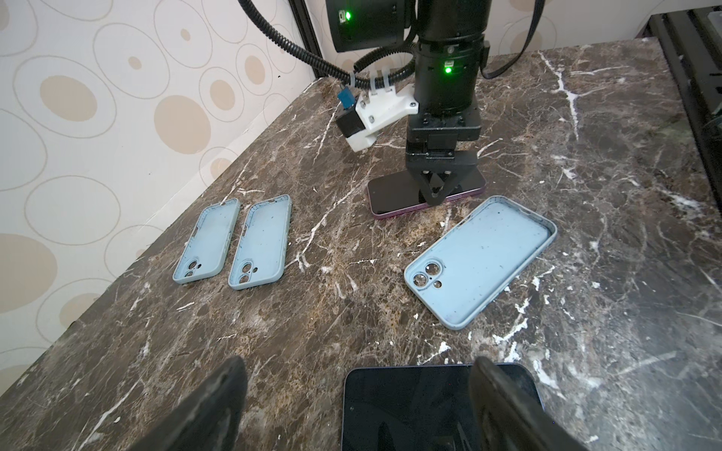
Pick the nearer of the spot at pixel (x=171, y=46) and the spot at pixel (x=225, y=386). Tell me briefly.
The spot at pixel (x=225, y=386) is nearer the lens.
Which of the spot at pixel (x=145, y=84) and the spot at pixel (x=262, y=43) is at the front, depth-wise? Tell me briefly.
The spot at pixel (x=145, y=84) is closest.
I want to know how far the spot at pixel (x=378, y=363) is from the camera. In millimetres, please. Tell me briefly.
About 231 mm.
